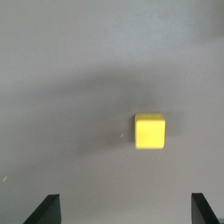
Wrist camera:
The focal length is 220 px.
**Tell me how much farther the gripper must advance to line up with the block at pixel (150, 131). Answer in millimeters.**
228 millimeters in the pointing direction.

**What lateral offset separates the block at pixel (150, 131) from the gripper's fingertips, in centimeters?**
3.0 centimeters to the right.

